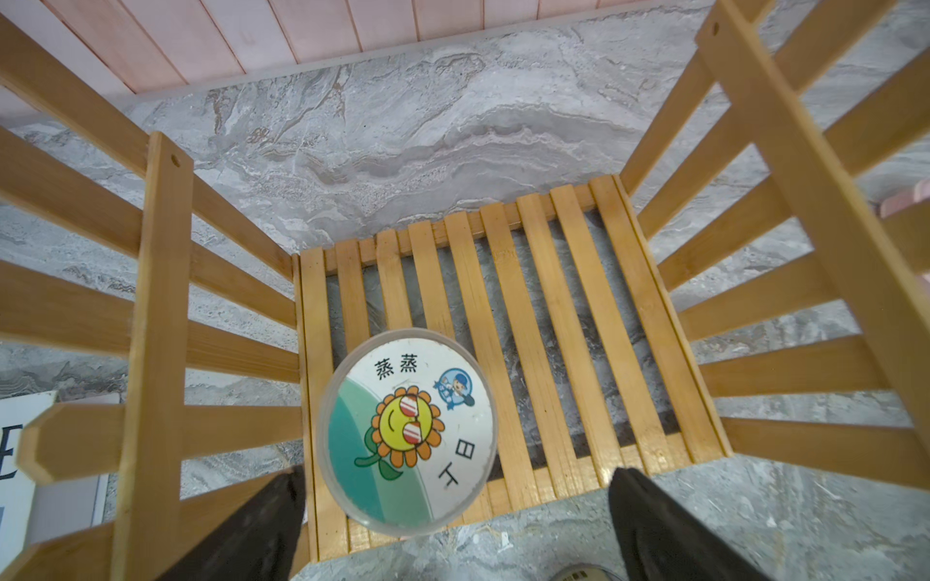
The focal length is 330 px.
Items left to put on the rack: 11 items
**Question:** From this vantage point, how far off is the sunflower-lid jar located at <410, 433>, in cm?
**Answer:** 14.4 cm.

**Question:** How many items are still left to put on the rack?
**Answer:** There are 11 items left to put on the rack.

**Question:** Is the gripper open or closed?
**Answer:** Open

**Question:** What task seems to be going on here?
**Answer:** The robot seems to be placing items on a slatted wooden rack or picking them up from it.

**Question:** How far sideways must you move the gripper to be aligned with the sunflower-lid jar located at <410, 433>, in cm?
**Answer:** 2.1 cm to the left.

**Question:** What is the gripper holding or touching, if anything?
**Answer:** Nothing that can be seen

